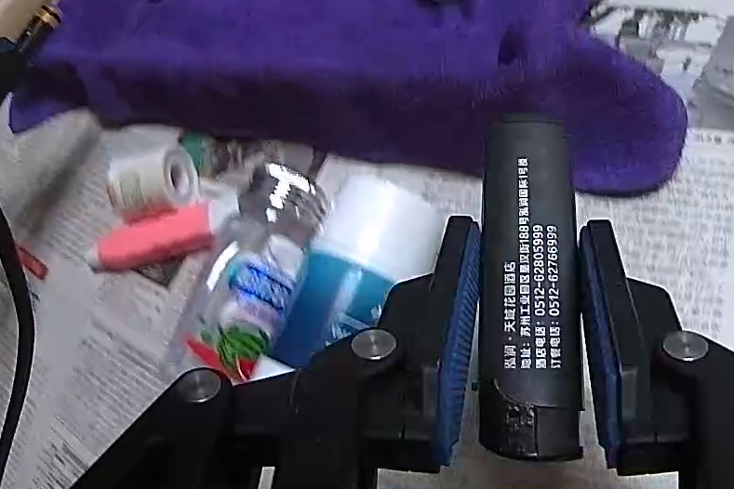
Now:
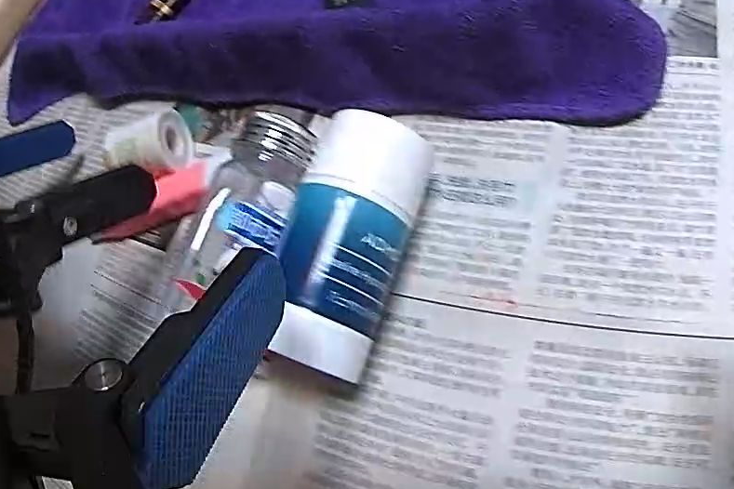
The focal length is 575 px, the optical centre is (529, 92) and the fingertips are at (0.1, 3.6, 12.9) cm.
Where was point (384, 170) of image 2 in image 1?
[394, 240]
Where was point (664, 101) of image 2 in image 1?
[680, 177]
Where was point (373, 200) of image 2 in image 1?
[381, 273]
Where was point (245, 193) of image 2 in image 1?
[251, 246]
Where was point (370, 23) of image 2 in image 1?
[382, 80]
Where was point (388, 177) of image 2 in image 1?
[398, 247]
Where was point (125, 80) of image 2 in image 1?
[129, 104]
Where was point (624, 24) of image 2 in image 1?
[644, 95]
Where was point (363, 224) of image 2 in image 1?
[370, 296]
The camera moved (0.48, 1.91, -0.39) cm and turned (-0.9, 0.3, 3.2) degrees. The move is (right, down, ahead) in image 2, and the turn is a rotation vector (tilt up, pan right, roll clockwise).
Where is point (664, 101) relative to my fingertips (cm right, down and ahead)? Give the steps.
Match in image 1: (680, 177)
Lens distortion: small
Without the rotation = (680, 177) rotated by (0.9, -0.3, -3.2) degrees = (681, 159)
Shift in y = 159 − 101 = 58 px
Pixels from centre = 159 − 92 = 67 px
Depth = (focal length × move down − pixels from centre × move ahead) ÷ shift = (575 × 1.91 − 67 × (-0.39)) ÷ 58 = (1098.25 − (-26.13)) ÷ 58 = 1124.38 ÷ 58 = 19.4 cm
Right of the camera = (x − centre x) × depth ÷ focal length = (664 − 529) × 19.4 ÷ 575 = 4.6 cm
Down from the camera = (y − centre y) × depth ÷ focal length = (101 − 92) × 19.4 ÷ 575 = 0.3 cm
Offset = (right, down, depth) − fingertips = (4.6, 0.3, 19.4) − (0.1, 3.6, 12.9) = (4.5, -3.3, 6.5) cm
Would the fingertips close on that exact spot? no
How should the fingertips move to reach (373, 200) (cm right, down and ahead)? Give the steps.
Match in image 1: (381, 273)
Lens distortion: too large to triangulate
Depth ≈ 15.1 cm
Right of the camera ≈ -4.3 cm
Down from the camera ≈ 2.9 cm
Offset = (right, down, depth) − fingertips = (-4.3, 2.9, 15.1) − (0.1, 3.6, 12.9) = (-4.4, -0.7, 2.2) cm
Would the fingertips close on that exact spot? no
